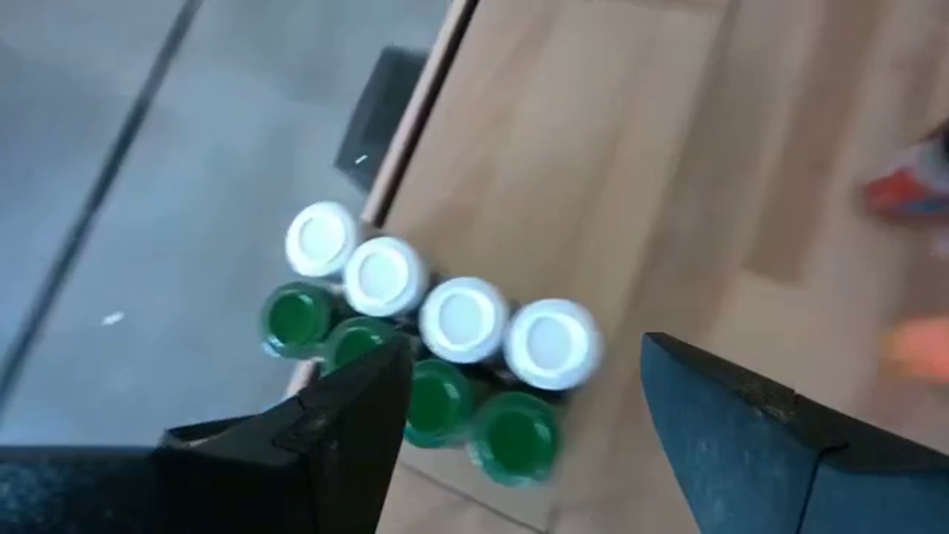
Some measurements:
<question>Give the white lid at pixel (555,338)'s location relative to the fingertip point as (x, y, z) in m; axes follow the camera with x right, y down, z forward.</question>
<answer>(0.028, 0.014, 0.124)</answer>
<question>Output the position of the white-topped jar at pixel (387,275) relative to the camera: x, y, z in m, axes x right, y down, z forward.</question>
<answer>(-0.049, 0.002, 0.260)</answer>
